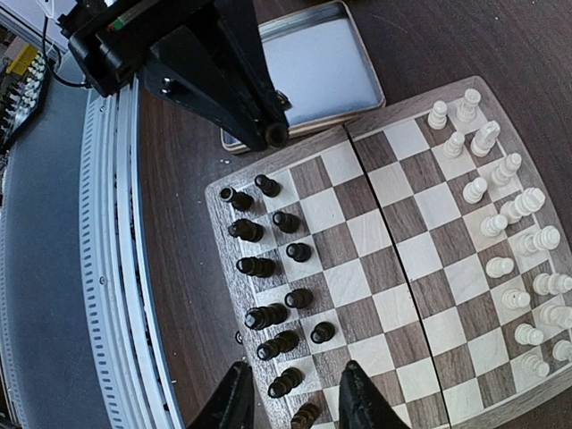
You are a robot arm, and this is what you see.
Input: I need to line up with the dark rook near [290, 379]. How far sideways? Answer in millimetres.
Output: left 2
Input: Operator question: how far should I jog the arm left/right and up/down to center on the silver tray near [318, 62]? Answer in millimetres.
Output: right 28; up 116
Input: Sighting down the gripper, is the dark pawn near [287, 340] within 40 mm of that line?
Output: No.
Input: what's the in-plane offset to the pale chessmen near [483, 142] from the tool tip's line
Answer in millimetres.
Output: right 143; up 58
Input: How far ahead of the fingertips is the pale chessmen near [483, 142], measured along the gripper's pointing direction? Answer in millimetres.
Output: 135
Input: Distance from the jaw tips to the dark pawn near [287, 340] along the approach axis? Answer in millimetres.
Output: 99
Input: Tool tip moves 50 mm along its heading. Still short of the dark rook near [290, 379] afterwards?
Output: Yes.
Input: How far must I push the gripper forward so the fingertips line up with the silver tray? Answer in millimetres.
Output: 284
